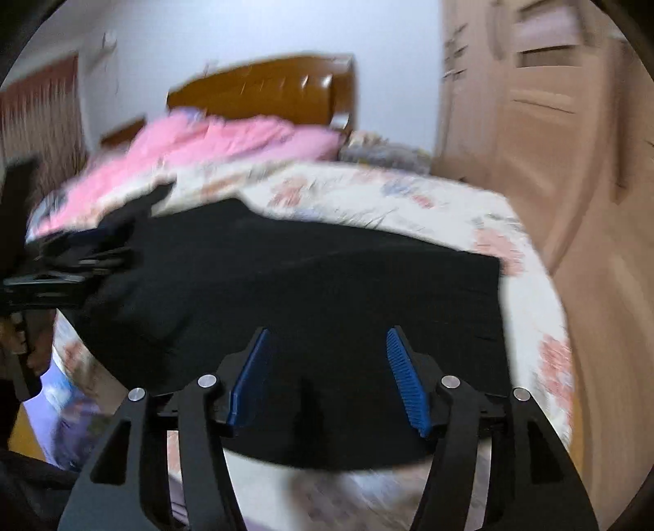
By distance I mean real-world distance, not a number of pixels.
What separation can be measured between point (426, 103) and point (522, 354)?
5.603 ft

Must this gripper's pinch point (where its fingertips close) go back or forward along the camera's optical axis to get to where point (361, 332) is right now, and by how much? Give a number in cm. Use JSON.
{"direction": "forward", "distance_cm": 6.1}

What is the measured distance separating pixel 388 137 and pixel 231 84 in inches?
50.28

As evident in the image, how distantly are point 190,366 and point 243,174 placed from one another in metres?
0.440

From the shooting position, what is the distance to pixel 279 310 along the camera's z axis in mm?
209

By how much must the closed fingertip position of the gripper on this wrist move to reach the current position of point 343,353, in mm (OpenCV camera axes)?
(9, 23, 50)

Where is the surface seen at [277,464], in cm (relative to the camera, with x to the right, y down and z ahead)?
(-3.4, 12.8, 13.1)

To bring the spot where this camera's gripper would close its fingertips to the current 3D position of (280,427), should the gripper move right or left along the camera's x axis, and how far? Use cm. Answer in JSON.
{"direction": "left", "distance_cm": 3.3}

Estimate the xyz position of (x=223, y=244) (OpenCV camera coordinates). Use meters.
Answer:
(-0.127, -0.033, 0.288)

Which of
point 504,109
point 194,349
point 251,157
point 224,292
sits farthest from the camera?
point 251,157

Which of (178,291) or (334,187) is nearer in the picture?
(178,291)

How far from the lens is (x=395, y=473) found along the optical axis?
4.95 inches

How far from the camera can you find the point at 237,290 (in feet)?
0.743

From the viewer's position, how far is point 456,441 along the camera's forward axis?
0.157ft

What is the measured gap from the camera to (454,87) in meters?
0.854

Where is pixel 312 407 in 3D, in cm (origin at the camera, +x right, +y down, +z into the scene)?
(-1.1, 9.1, 15.3)

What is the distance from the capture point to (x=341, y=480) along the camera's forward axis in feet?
0.409

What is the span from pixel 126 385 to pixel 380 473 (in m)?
0.215

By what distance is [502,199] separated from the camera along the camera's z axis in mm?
416

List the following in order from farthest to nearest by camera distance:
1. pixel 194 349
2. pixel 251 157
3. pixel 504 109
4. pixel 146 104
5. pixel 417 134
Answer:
pixel 146 104
pixel 417 134
pixel 251 157
pixel 504 109
pixel 194 349

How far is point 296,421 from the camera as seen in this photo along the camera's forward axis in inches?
5.77

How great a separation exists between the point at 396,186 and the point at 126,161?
148.6 centimetres

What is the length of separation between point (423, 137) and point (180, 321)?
1785 millimetres

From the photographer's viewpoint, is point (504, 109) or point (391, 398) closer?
point (391, 398)

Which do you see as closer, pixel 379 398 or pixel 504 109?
pixel 379 398

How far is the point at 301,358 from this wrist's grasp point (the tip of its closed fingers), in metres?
0.059

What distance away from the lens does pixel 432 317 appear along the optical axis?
0.195 m
